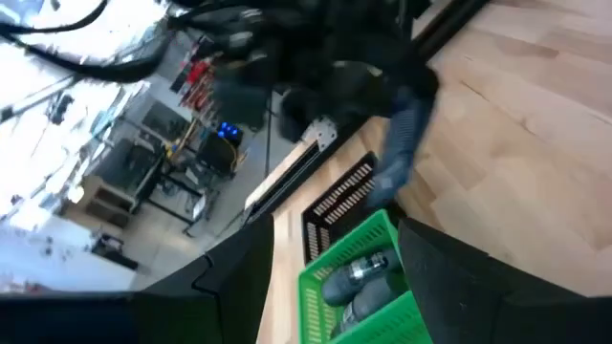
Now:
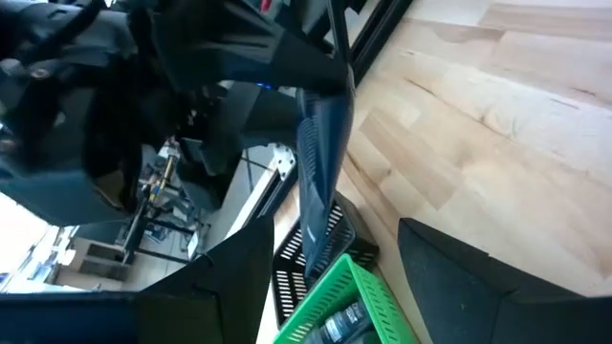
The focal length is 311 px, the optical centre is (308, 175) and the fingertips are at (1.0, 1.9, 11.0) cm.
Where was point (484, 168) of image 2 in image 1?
[515, 161]
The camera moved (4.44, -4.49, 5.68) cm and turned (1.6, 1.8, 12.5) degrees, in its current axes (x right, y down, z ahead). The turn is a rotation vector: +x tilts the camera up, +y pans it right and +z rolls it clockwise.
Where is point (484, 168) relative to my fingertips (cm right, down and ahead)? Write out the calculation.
Match in image 1: (515, 161)
Lens distortion: small
Corrected for the turn = (515, 161) rotated by (-1.6, -1.8, -12.5) degrees = (494, 127)
Shift in y = 127 - 168 = -41 px
Pixels from centre = 127 - 175 = -48 px
Depth = (focal length * move down - pixels from centre * move ahead) / shift = (311 * (-4.49) - (-48) * 5.68) / (-41) = (-1396.39 - (-272.64)) / (-41) = -1123.75 / (-41) = 27.4 cm
Right of the camera ≈ 15.7 cm
Down from the camera ≈ -0.6 cm
Offset = (right, down, depth) - fingertips = (15.7, -0.6, 27.4) - (1.0, 1.9, 11.0) = (14.7, -2.5, 16.4) cm
Between the fingers? no
